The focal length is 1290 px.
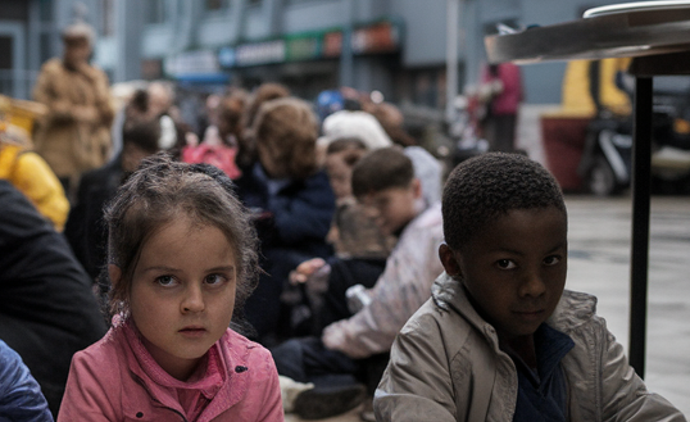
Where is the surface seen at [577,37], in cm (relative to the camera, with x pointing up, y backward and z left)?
(44, -338, -59)

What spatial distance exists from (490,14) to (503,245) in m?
23.9

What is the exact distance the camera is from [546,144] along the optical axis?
2027 cm

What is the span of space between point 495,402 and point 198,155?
195 inches

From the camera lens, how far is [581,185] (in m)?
20.4

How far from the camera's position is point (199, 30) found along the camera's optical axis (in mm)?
40416

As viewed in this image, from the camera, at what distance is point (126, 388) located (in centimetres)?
242

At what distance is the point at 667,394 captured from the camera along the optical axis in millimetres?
5253

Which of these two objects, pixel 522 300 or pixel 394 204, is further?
pixel 394 204

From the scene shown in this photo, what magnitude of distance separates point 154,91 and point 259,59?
26515 millimetres

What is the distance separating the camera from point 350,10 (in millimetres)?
31603

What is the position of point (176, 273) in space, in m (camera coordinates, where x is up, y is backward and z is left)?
(-0.12, -2.38, 0.31)

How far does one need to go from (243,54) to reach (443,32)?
8968 millimetres

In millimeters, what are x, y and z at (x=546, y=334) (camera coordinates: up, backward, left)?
(-269, -2827, -438)

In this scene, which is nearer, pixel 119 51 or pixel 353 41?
pixel 353 41

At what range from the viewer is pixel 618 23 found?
3238 millimetres

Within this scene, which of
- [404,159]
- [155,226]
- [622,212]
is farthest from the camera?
[622,212]

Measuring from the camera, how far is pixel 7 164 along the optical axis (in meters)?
6.55

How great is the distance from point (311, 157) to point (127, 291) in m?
3.62

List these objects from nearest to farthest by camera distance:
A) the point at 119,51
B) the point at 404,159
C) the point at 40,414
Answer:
the point at 40,414
the point at 404,159
the point at 119,51

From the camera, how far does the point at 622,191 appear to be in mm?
20794

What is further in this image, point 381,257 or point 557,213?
point 381,257

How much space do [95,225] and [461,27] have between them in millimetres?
21680
